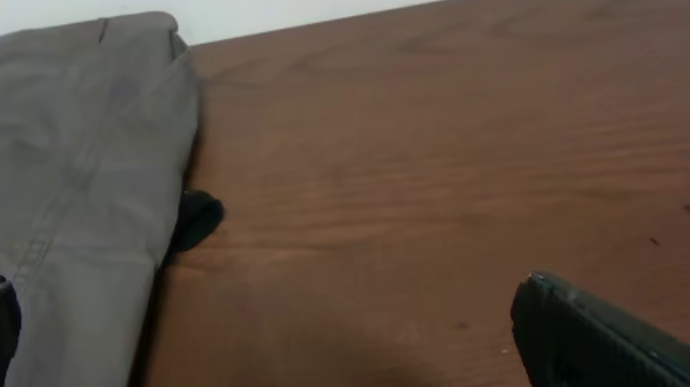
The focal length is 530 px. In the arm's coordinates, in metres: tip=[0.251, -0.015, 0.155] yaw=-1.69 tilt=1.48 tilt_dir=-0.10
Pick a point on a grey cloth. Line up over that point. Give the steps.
Grey cloth: at (2, 172)
Going straight down, the gripper lands: below the picture
Error right in the picture ≈ -0.195 m
Error up in the picture ≈ 0.211 m
Picture right, in the arm's axes = (cos(yaw), sin(yaw)) = (cos(-1.69), sin(-1.69)) = (-0.119, -0.993)
Picture up, in the arm's axes = (-sin(yaw), cos(yaw)) = (0.993, -0.119)
Move = error right * picture right + error up * picture up = -0.195 * (-0.119, -0.993) + 0.211 * (0.993, -0.119) = (0.233, 0.169) m
Goal = tip + move = (0.251, -0.015) + (0.233, 0.169) = (0.484, 0.154) m
Length of the move = sqrt(0.233^2 + 0.169^2) = 0.288 m
Lined up to begin with (within 0.02 m)? 0.288 >= 0.02, so no
